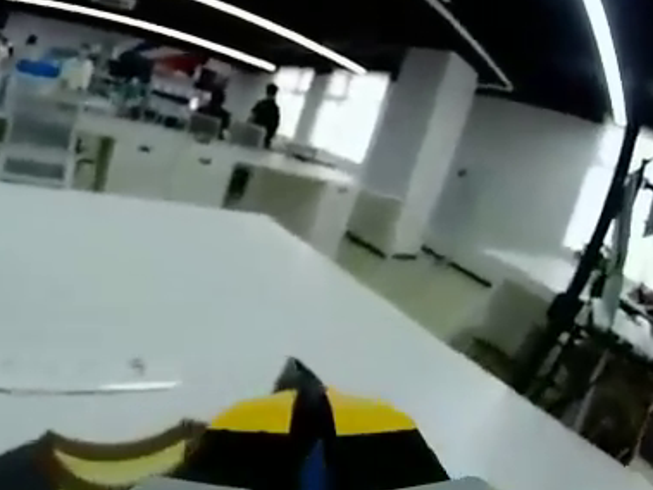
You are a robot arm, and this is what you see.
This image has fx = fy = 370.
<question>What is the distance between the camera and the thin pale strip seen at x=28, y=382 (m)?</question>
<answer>0.22 m</answer>
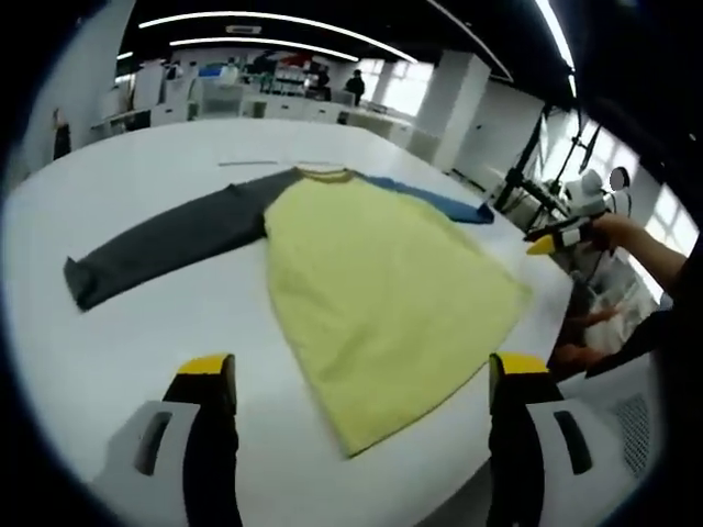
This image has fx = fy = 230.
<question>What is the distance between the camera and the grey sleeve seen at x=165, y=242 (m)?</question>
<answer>0.19 m</answer>
